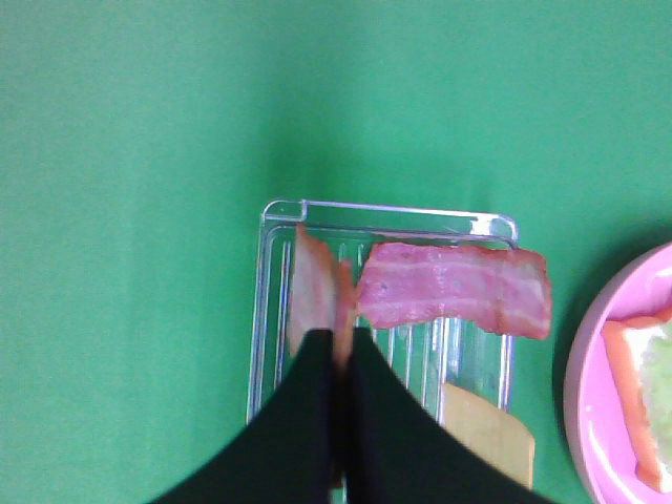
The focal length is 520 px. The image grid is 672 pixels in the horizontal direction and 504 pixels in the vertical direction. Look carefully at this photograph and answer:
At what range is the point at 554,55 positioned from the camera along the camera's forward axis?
0.328m

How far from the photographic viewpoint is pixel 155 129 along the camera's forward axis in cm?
28.1

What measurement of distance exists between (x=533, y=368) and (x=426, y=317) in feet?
0.270

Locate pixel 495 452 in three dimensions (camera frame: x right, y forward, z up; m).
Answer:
(0.083, 0.268, -0.115)

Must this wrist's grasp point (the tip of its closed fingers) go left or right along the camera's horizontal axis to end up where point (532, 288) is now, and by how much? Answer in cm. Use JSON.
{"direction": "right", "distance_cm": 9.4}

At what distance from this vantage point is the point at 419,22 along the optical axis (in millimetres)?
310

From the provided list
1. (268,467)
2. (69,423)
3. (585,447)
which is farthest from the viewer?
(585,447)

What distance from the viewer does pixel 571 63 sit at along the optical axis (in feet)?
1.084

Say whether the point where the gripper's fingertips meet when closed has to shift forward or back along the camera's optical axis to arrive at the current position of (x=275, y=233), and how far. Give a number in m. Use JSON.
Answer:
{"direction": "forward", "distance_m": 0.173}

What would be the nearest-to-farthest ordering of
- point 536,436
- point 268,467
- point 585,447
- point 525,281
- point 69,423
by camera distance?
point 268,467
point 525,281
point 69,423
point 585,447
point 536,436

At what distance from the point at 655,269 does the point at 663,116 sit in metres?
0.102

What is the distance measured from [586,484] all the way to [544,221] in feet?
0.515

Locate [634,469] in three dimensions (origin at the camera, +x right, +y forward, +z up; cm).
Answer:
(19.3, 33.6, -15.5)

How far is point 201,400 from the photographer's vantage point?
287mm

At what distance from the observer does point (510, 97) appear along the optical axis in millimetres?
322

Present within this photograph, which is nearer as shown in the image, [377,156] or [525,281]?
[525,281]

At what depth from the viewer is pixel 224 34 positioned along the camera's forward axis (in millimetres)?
287

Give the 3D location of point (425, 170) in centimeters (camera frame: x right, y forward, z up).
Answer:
(5.5, 31.2, 3.5)

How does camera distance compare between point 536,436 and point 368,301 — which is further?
point 536,436

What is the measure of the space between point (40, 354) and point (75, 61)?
0.153m

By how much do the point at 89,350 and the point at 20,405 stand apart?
0.043m

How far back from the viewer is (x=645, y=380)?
0.313 meters

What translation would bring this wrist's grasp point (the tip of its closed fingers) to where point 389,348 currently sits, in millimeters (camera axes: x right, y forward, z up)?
(33, 187, -39)

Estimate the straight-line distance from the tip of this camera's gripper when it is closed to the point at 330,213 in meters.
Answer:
0.171

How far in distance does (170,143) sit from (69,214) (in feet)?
0.208

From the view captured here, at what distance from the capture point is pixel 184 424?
286 mm

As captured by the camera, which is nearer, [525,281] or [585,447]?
[525,281]
